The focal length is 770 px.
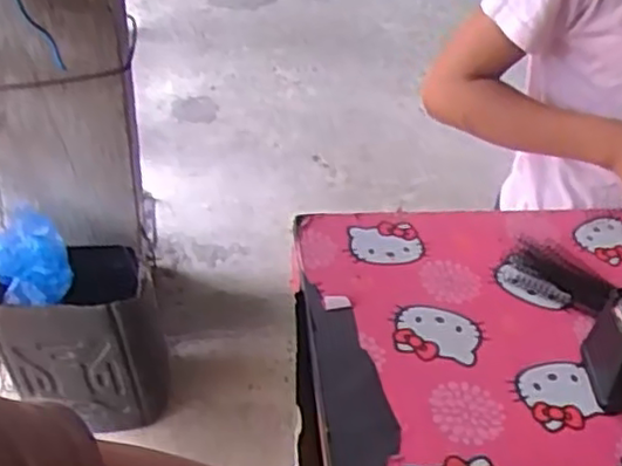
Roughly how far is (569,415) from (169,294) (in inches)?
64.58

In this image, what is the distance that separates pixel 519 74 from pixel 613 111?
123mm

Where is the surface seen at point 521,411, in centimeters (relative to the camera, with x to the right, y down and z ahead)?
(18.5, 15.7, 67.1)

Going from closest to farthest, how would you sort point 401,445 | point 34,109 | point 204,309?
point 401,445 < point 34,109 < point 204,309

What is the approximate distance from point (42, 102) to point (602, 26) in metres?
1.090

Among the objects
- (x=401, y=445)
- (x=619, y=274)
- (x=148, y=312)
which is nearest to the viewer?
(x=401, y=445)

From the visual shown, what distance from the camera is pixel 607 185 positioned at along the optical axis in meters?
0.959

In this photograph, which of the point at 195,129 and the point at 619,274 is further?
the point at 195,129

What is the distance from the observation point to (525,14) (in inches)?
33.35

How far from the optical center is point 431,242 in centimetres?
85.0

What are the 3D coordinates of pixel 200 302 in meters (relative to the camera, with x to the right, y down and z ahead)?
(-0.308, 0.196, 2.192)

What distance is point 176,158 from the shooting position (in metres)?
2.665

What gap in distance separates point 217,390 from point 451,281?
3.931 ft

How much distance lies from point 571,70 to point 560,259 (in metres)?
0.231

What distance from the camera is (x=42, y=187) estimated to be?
1693mm

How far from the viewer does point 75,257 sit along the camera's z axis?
1.766m

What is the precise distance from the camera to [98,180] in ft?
5.541

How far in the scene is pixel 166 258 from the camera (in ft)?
7.593

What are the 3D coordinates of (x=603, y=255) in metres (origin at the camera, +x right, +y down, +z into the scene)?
(0.330, 0.026, 0.859)

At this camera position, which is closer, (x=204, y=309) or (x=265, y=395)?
(x=265, y=395)

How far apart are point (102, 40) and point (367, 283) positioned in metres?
0.976

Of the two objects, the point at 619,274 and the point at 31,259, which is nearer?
the point at 619,274

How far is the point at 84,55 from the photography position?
152.1cm
